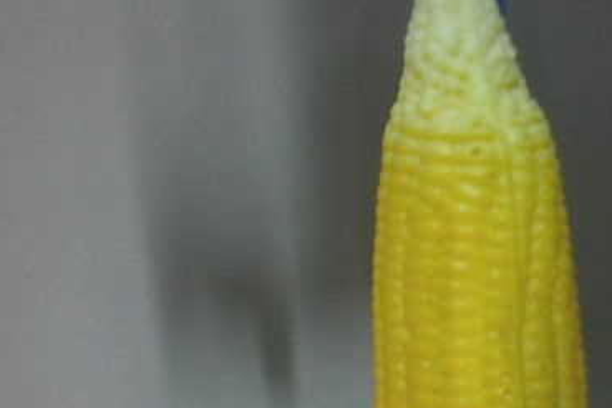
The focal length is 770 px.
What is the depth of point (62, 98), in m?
0.196
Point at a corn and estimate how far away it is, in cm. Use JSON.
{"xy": [481, 382], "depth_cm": 16.0}
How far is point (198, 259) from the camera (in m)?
0.205
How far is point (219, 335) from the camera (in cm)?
20.9
